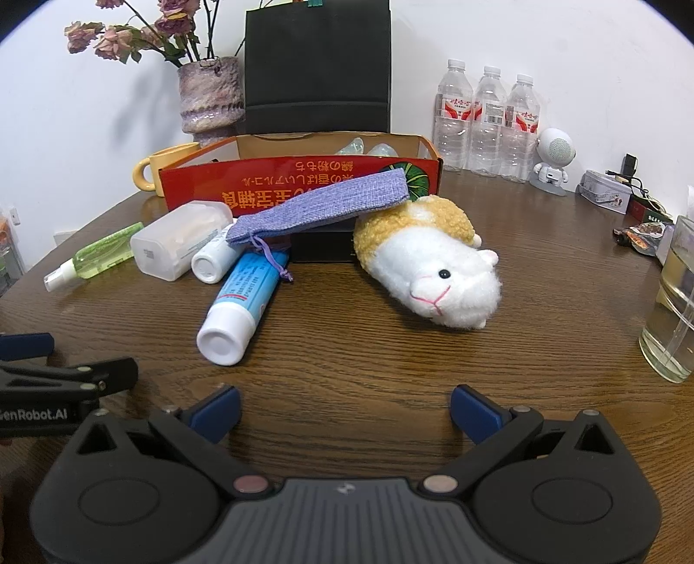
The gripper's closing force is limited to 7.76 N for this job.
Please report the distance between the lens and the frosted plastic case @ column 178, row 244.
9.3in

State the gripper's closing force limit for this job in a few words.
7.76 N

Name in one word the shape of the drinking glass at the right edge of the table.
Cylindrical

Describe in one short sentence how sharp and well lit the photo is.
The photo is evenly lit and mostly in clear focus.

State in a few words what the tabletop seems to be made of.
Dark brown wood or wood-look laminate.

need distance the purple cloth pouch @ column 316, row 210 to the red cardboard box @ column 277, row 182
5.1in

